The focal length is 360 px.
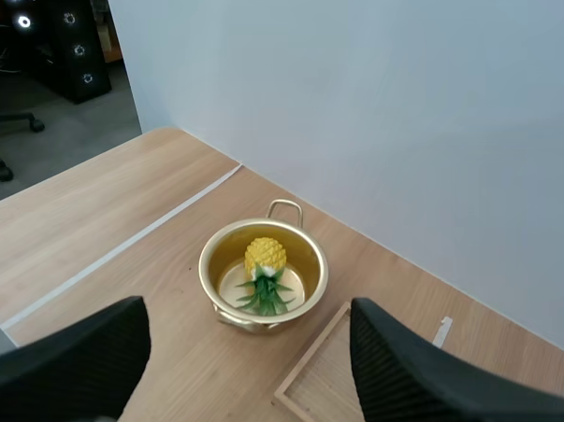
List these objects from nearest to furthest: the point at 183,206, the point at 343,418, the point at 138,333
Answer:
1. the point at 138,333
2. the point at 343,418
3. the point at 183,206

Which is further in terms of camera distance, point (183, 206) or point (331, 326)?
point (183, 206)

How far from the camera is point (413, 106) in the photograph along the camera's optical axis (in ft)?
1.452

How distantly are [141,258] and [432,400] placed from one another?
53.6 cm

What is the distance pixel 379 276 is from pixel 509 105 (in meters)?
0.296

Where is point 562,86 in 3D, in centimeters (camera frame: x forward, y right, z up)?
(34.0, 26.9, 12.0)

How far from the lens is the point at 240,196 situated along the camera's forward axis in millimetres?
657

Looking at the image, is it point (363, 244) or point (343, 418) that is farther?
point (363, 244)

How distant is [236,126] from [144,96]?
27.8 cm

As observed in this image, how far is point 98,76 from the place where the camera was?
2105 mm

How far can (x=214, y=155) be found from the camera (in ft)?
2.410

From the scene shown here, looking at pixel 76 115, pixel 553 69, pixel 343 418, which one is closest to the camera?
pixel 553 69

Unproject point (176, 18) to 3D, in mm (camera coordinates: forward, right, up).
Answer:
(611, -177, 324)

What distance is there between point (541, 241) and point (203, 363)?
0.441 metres

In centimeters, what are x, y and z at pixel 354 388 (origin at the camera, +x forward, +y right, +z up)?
(42.6, 8.6, -21.3)

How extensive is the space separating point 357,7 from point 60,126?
78.03 inches

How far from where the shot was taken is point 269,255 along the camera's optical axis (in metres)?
0.495

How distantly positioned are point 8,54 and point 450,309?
278.3 centimetres

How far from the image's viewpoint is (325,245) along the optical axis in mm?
594

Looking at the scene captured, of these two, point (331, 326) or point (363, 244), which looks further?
point (363, 244)

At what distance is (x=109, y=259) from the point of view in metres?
0.535

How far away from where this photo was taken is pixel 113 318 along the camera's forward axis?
0.095 metres

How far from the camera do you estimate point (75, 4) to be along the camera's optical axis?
1.830m
